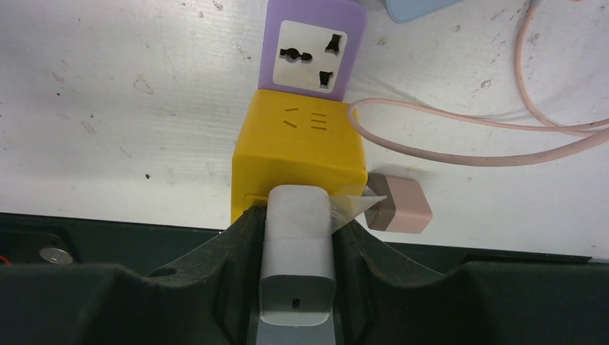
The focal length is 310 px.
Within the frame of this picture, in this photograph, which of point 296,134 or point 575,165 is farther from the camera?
point 575,165

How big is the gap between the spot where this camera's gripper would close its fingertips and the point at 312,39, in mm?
84

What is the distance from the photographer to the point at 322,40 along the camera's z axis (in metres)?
0.155

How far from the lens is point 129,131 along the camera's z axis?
22.7cm

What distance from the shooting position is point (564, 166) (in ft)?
0.829

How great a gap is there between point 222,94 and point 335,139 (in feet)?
0.330

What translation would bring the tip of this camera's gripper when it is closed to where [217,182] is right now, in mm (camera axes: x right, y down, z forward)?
(-68, -10, 113)

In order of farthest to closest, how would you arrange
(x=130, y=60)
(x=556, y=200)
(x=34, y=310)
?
1. (x=556, y=200)
2. (x=130, y=60)
3. (x=34, y=310)

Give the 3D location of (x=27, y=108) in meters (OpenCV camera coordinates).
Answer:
(-0.190, -0.044, 0.213)

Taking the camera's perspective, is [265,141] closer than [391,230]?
Yes

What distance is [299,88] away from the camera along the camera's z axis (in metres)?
0.171

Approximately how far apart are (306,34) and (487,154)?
0.178m

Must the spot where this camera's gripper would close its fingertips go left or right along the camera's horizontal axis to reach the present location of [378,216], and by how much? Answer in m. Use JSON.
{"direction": "right", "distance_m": 0.060}

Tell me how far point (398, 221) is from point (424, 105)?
0.086m

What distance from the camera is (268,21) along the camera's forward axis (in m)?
0.148

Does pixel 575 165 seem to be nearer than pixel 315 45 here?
No

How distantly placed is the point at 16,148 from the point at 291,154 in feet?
0.787

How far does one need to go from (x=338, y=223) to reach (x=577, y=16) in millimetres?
191

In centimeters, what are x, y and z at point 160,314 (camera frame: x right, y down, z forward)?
(-2.1, 2.2, 4.7)

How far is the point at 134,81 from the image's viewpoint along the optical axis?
200mm

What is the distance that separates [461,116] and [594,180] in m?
0.153

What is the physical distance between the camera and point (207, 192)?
0.270 m

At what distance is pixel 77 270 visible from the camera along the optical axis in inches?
1.28

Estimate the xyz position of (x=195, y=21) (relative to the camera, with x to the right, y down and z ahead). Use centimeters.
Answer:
(-6.1, -8.6, 17.7)

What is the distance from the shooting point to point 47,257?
0.319 metres

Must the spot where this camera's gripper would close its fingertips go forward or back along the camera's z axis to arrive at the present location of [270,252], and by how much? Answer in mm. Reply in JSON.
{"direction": "back", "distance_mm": 41}

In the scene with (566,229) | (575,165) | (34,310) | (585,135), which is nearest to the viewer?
(34,310)
